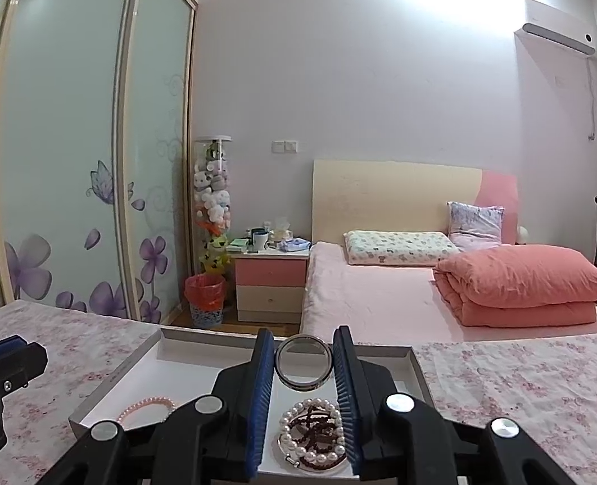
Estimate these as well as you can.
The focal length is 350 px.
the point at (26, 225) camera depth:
0.9 metres
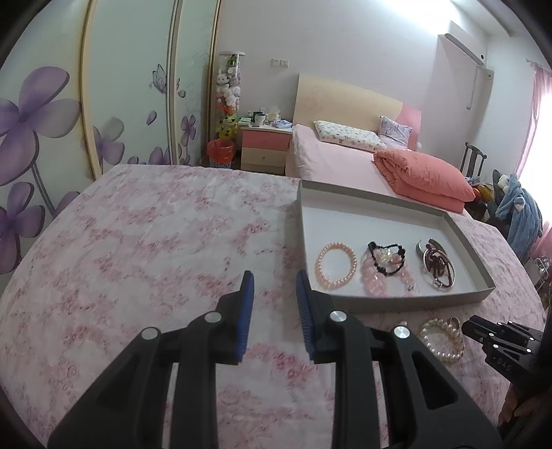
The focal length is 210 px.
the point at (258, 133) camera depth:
1.8 metres
